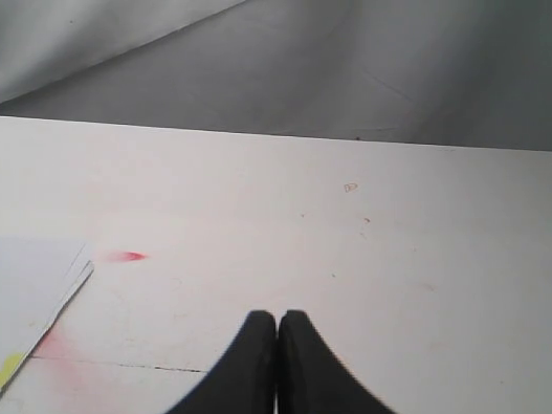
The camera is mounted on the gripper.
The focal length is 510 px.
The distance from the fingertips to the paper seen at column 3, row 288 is 341 millimeters.
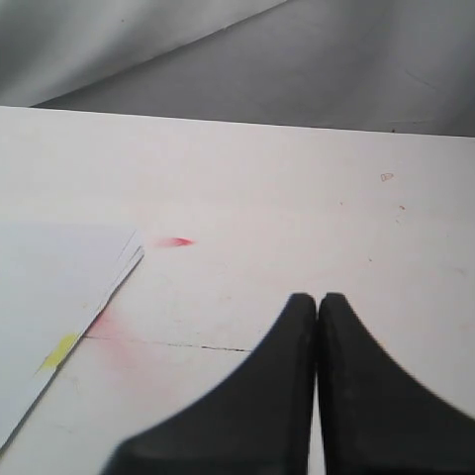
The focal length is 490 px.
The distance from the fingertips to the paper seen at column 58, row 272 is 341 millimeters.
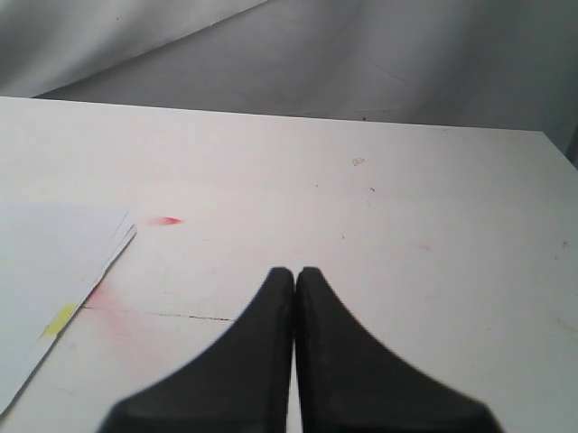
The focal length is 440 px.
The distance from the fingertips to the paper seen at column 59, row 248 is 342 millimeters.
